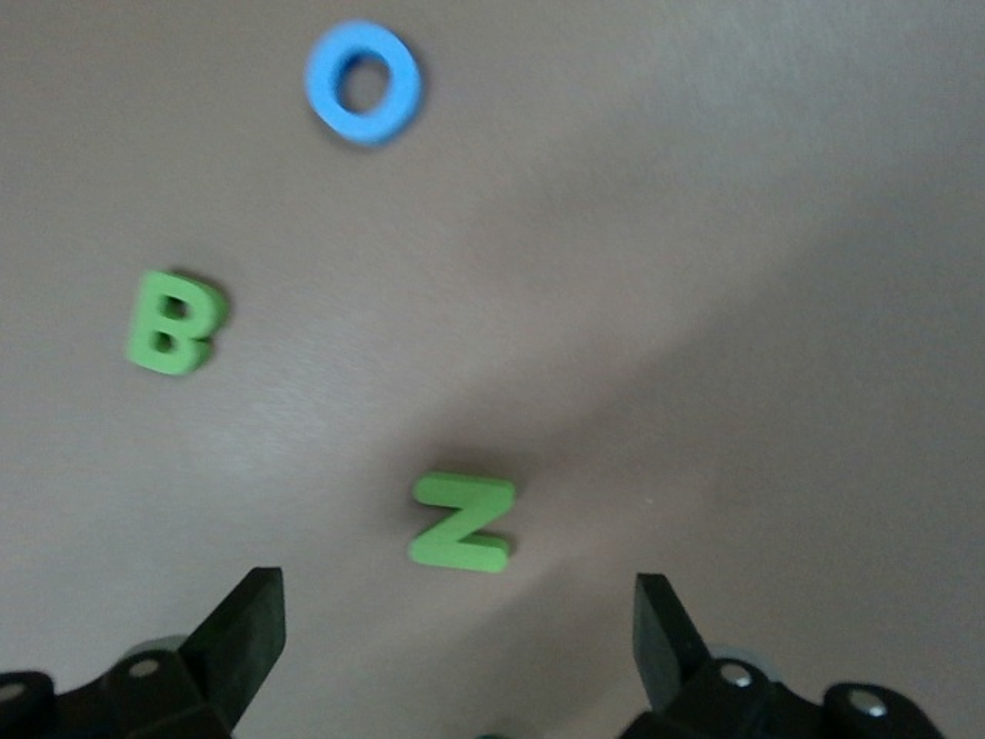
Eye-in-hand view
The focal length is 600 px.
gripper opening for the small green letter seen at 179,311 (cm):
2.6
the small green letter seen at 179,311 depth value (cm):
19.5
